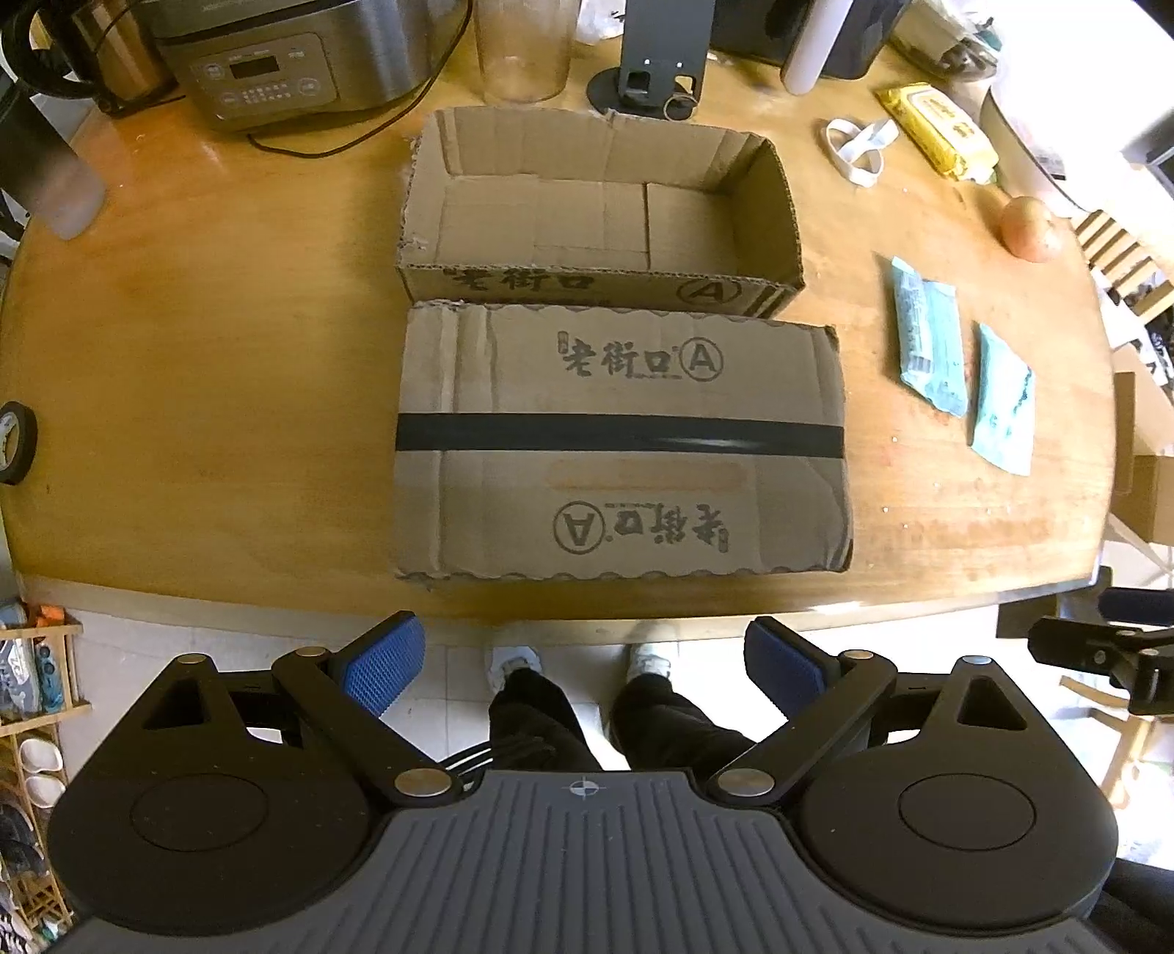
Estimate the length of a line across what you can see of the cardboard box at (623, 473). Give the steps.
Physical size ~ 12.6 cm
Edges: (622, 576), (626, 310)
Apparent size = sqrt((626 - 622)**2 + (576 - 310)**2) = 266 px
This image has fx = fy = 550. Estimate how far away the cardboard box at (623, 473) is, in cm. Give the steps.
Distance from the camera = focal length * physical size / apparent size = 550 * 12.6 / 266 = 26.1 cm
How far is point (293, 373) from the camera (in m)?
0.318
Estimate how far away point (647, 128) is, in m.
0.299
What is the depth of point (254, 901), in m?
0.035
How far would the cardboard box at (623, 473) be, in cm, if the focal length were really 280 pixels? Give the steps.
Distance from the camera = focal length * physical size / apparent size = 280 * 12.6 / 266 = 13.3 cm
